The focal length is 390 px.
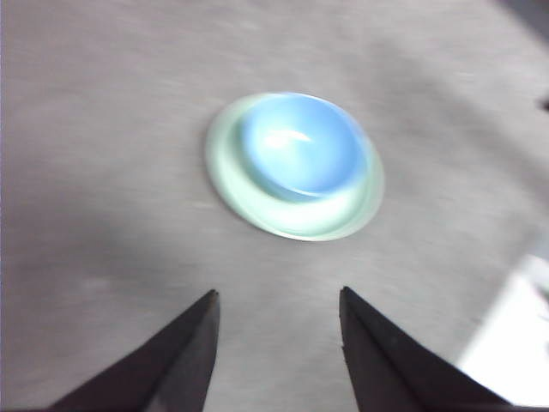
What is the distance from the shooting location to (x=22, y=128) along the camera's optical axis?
399 millimetres

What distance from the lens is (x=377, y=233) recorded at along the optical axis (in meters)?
0.465

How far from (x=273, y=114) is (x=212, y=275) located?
0.196 m

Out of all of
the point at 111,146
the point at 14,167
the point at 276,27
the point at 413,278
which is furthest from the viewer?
the point at 276,27

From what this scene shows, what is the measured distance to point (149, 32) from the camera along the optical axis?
0.511m

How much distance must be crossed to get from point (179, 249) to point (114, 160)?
121 mm

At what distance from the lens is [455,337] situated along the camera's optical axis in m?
0.427

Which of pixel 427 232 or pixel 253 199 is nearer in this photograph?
pixel 253 199

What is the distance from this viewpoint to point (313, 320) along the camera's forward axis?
1.281 feet

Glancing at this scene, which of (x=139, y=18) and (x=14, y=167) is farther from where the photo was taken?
(x=139, y=18)

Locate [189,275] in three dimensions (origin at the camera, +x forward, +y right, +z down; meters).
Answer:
(0.375, -0.088, 0.066)

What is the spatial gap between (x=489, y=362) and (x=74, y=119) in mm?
518

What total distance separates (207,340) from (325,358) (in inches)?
11.79

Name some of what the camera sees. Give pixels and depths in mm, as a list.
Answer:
- plate (225,167): 429 mm
- bowl (300,142): 486 mm

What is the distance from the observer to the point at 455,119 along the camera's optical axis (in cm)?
60.8

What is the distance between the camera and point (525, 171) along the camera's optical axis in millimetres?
599

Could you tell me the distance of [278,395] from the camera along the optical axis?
348mm

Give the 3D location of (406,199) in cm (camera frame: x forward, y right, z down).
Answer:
(50.2, 16.1, -0.9)
